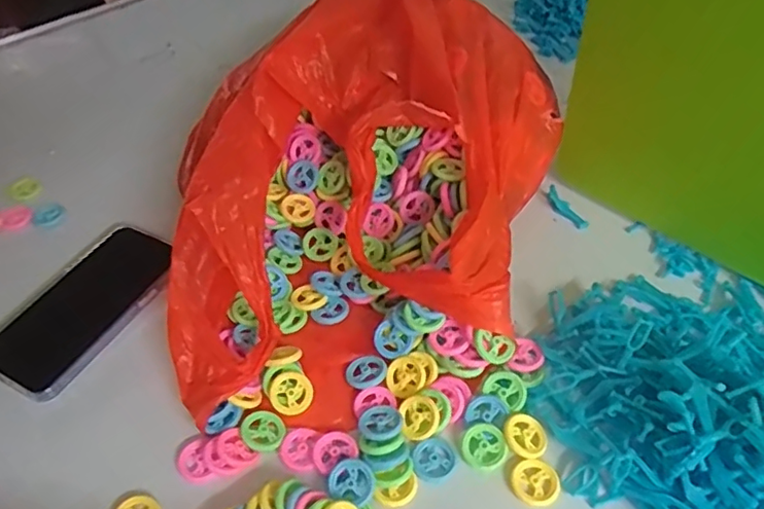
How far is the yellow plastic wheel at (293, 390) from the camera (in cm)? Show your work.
Endpoints: (266, 393), (313, 393)
Actual size ≈ 3.3 cm
Size in pixels = 313 - 266 = 47 px
Focal length ≈ 600 px
Depth = focal length * actual size / size in pixels = 600 * 3.3 / 47 = 42.1 cm
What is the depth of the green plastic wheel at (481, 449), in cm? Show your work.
Endpoints: (459, 447), (508, 448)
Actual size ≈ 3.1 cm
Size in pixels = sqrt((508 - 459)^2 + (448 - 447)^2) = 49 px
Depth = focal length * actual size / size in pixels = 600 * 3.1 / 49 = 38.0 cm
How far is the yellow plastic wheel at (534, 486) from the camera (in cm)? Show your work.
Endpoints: (508, 483), (560, 483)
Actual size ≈ 3.2 cm
Size in pixels = 560 - 508 = 52 px
Depth = focal length * actual size / size in pixels = 600 * 3.2 / 52 = 36.9 cm
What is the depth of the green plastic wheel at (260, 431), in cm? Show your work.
Endpoints: (239, 431), (286, 431)
Actual size ≈ 3.1 cm
Size in pixels = 286 - 239 = 47 px
Depth = focal length * actual size / size in pixels = 600 * 3.1 / 47 = 39.6 cm
